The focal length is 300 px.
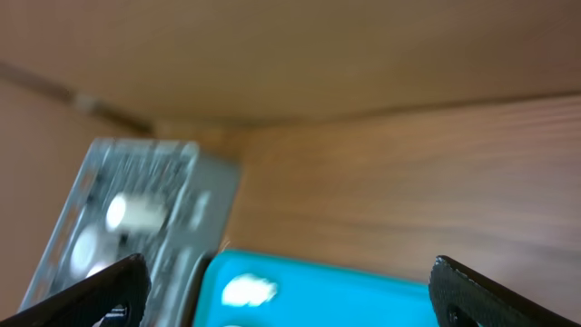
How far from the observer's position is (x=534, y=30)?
0.804 feet

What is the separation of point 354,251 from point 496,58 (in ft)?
0.880

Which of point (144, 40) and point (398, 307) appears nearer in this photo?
point (398, 307)

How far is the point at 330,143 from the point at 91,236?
1.739 ft

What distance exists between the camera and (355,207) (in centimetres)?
41.0

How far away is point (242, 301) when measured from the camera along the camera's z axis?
0.457 m

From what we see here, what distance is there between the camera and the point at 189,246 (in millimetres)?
491

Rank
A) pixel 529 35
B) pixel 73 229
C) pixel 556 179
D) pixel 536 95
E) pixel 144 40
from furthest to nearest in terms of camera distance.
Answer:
pixel 73 229
pixel 144 40
pixel 536 95
pixel 556 179
pixel 529 35

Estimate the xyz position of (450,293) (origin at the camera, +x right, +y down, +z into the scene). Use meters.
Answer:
(0.047, 0.038, 0.083)

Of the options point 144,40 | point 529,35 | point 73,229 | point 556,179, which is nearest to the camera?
point 529,35

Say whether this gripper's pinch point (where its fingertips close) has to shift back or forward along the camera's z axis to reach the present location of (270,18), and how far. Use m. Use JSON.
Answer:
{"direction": "forward", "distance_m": 0.198}

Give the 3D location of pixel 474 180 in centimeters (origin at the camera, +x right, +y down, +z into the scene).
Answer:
(21.6, 2.1, 33.8)

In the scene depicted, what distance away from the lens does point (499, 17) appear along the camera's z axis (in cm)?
24.0

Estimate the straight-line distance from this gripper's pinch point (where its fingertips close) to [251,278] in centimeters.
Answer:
40.3

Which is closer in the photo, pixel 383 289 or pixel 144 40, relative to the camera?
pixel 383 289

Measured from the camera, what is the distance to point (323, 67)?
0.359m

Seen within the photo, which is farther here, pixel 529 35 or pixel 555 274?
pixel 555 274

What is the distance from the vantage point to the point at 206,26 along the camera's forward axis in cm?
32.5

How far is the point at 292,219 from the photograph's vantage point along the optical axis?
1.516 ft

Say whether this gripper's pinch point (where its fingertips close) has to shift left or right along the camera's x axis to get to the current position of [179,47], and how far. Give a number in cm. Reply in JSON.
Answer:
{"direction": "left", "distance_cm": 13.9}

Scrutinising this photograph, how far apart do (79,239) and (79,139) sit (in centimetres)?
31.3

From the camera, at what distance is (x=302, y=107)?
0.481 meters

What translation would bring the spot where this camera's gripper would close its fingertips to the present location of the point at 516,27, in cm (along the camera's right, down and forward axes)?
(19.3, -14.9, 15.2)

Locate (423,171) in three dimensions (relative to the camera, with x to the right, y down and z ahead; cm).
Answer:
(17.3, 1.1, 37.5)

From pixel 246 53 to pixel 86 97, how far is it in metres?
0.551

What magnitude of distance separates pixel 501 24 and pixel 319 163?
0.286 m

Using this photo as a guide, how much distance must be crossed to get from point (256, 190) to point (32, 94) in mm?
632
